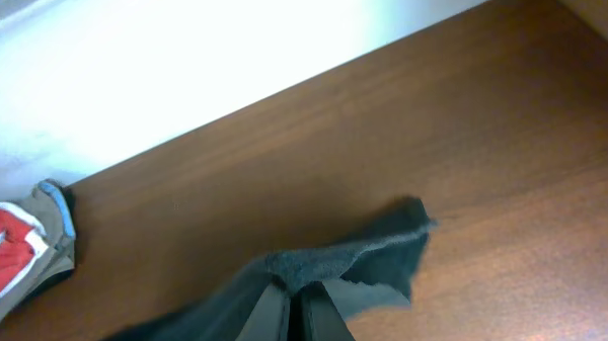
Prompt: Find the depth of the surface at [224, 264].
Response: 620 millimetres

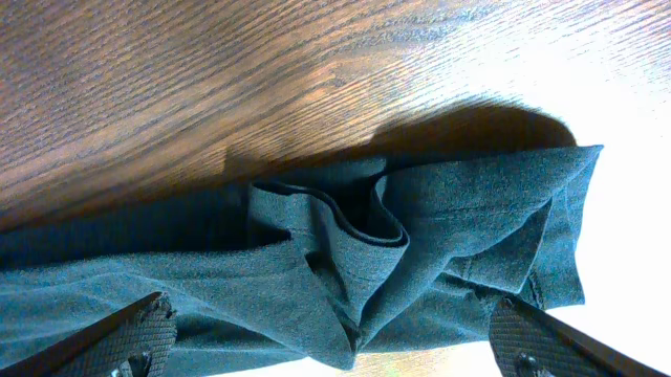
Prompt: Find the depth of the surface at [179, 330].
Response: 210 millimetres

